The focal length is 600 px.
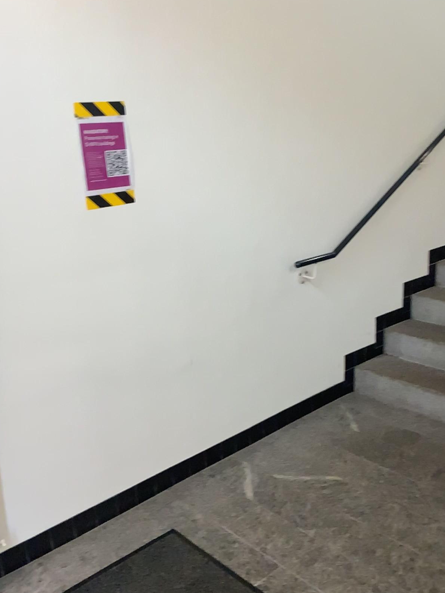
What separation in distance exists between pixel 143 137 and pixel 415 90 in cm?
197

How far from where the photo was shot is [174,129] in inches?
94.0

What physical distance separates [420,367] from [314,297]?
30.9 inches

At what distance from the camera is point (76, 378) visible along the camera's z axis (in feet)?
7.48

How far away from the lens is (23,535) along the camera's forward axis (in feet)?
7.25

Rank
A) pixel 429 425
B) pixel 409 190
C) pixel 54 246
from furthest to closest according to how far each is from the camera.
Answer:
pixel 409 190 → pixel 429 425 → pixel 54 246

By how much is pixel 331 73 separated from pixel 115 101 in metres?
1.29

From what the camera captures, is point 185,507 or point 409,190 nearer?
point 185,507

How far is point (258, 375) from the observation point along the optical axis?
117 inches

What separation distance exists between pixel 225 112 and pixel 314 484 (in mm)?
1669

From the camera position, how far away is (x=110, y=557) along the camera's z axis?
222 cm

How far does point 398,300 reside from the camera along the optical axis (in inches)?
150

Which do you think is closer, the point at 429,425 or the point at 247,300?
the point at 247,300

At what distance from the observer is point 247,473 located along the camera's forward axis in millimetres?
2740

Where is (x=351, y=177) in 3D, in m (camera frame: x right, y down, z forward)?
(0.70, -0.65, 3.22)

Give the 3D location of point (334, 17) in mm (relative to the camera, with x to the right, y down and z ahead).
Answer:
(548, -1367, 2917)

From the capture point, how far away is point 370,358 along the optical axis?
3553 millimetres

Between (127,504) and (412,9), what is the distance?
3012 millimetres

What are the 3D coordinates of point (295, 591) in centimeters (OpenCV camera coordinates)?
(25, 100, 201)

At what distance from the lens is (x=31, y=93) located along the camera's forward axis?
198cm

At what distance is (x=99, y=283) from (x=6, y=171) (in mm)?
532

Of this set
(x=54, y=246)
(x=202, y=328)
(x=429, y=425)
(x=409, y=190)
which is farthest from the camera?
(x=409, y=190)
